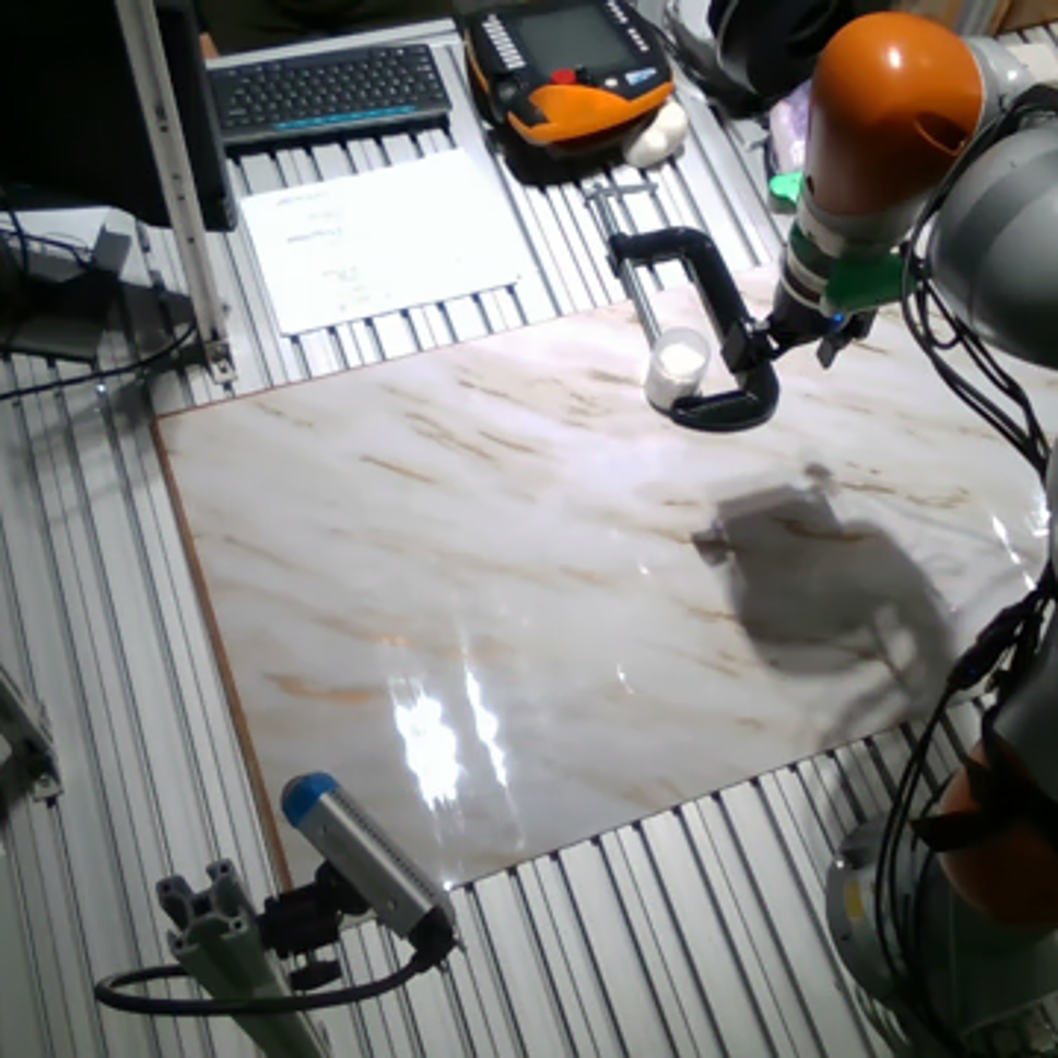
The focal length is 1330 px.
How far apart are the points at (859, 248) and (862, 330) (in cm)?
20.8
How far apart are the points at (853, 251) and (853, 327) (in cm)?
21.3
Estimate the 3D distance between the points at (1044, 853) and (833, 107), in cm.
55.7
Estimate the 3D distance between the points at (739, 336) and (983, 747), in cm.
47.0
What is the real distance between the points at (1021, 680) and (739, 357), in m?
0.445
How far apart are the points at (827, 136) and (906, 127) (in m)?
0.068
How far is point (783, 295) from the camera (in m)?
1.211
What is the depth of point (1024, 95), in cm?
99.1
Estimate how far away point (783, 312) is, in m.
1.222
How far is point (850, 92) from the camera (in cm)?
96.5
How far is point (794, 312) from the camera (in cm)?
120.7
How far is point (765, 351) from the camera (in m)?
1.269
